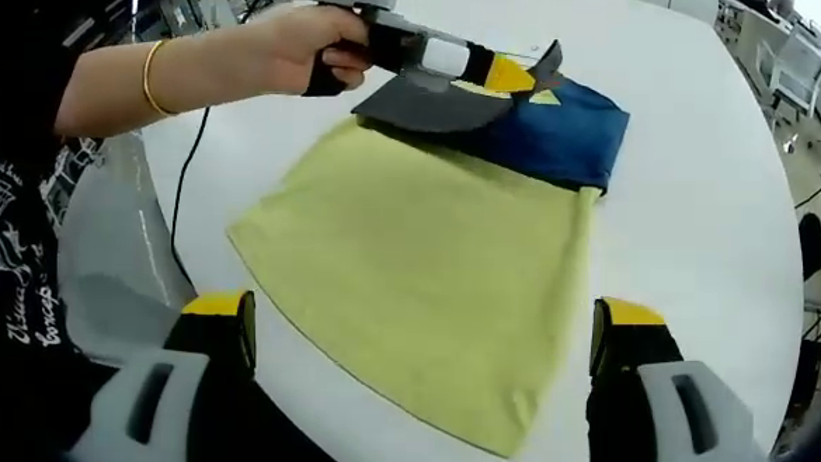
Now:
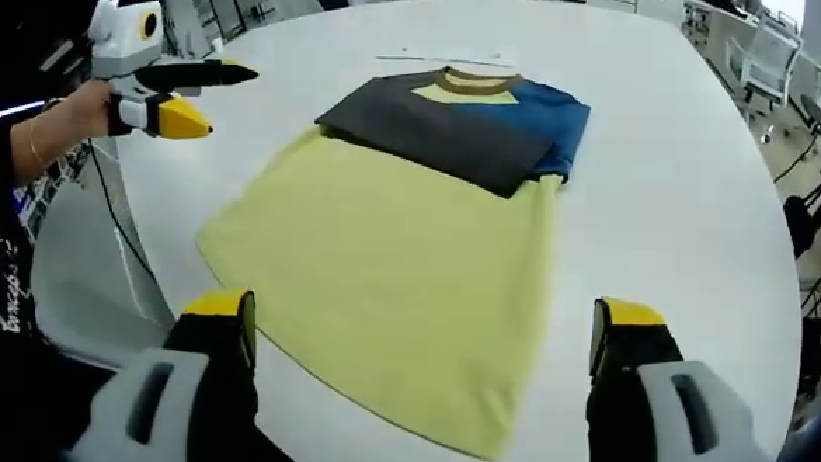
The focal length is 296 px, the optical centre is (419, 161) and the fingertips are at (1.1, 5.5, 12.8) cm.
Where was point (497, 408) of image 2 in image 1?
[521, 409]
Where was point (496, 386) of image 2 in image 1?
[521, 388]
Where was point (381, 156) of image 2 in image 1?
[418, 151]
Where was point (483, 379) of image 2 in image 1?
[510, 381]
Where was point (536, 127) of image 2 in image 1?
[576, 131]
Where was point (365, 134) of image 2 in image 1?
[403, 126]
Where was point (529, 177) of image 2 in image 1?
[569, 186]
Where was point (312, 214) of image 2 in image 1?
[350, 210]
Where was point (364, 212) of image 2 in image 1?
[402, 211]
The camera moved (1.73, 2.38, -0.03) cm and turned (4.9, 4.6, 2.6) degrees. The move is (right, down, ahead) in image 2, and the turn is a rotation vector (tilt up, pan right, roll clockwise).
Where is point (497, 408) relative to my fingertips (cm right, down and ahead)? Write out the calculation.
In image 1: (521, 409)
Lens distortion: too large to triangulate
Depth ≈ 13.0 cm
Right of the camera ≈ 4.8 cm
Down from the camera ≈ 15.2 cm
From the fingertips = (right, down, depth) - fingertips = (4.8, 15.2, 13.0) - (1.1, 5.5, 12.8) = (3.7, 9.7, 0.2) cm
Would the fingertips close on that exact spot? no
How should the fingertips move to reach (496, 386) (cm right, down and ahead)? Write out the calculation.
In image 1: (521, 388)
Lens distortion: too large to triangulate
Depth ≈ 14.2 cm
Right of the camera ≈ 4.8 cm
Down from the camera ≈ 14.1 cm
From the fingertips = (right, down, depth) - fingertips = (4.8, 14.1, 14.2) - (1.1, 5.5, 12.8) = (3.7, 8.6, 1.4) cm
Would the fingertips close on that exact spot? no
